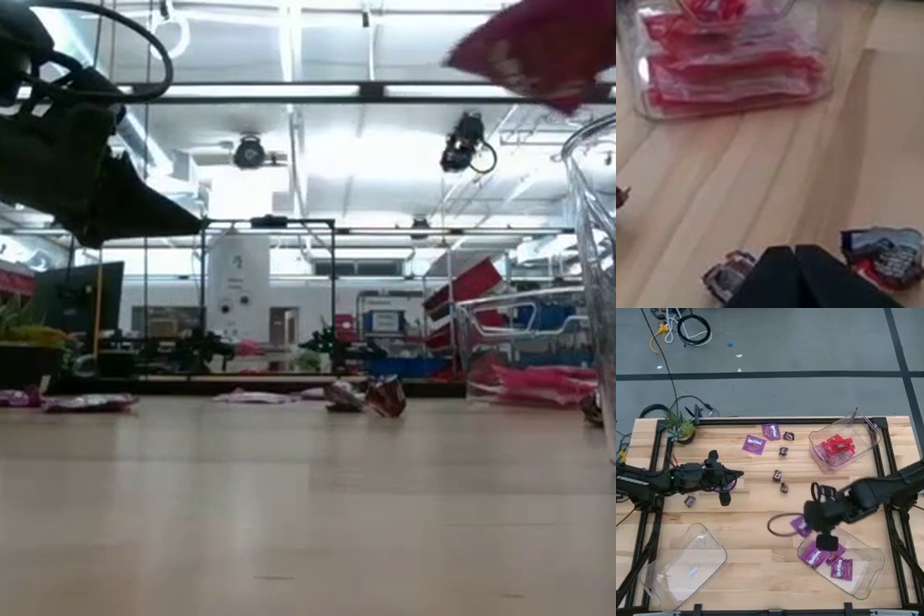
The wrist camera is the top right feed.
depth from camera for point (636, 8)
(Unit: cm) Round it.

From the viewpoint of this photo, point (636, 8) is 39 cm away.

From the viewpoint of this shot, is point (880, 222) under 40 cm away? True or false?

True.

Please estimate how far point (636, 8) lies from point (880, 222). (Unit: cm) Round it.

The distance from point (636, 8) to point (880, 222) is 20 cm.

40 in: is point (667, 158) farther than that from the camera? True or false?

False.

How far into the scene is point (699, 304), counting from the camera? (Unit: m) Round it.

From the viewpoint of this photo, point (699, 304) is 0.29 m away.

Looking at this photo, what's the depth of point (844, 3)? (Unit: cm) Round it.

Measured from the camera, point (844, 3) is 43 cm away.

